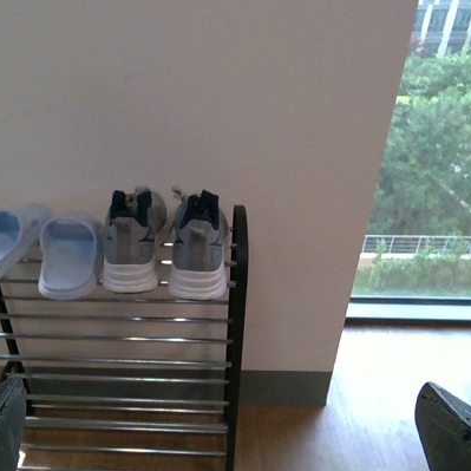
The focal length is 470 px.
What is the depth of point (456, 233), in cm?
128.6
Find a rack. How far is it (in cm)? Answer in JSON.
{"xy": [168, 418], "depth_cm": 107.3}
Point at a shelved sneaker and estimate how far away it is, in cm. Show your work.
Location: (137, 215)
Endpoints: (131, 291), (137, 188)
Apparent size = sqrt((137 - 131)^2 + (291 - 188)^2) = 103 px
True size: about 15.7 cm
Distance from the camera = focal length * true size / apparent size = 470 * 15.7 / 103 = 71.6 cm
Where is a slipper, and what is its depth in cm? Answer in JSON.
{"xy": [2, 235], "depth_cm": 71.2}
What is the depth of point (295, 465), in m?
0.995
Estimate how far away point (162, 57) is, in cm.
68.4
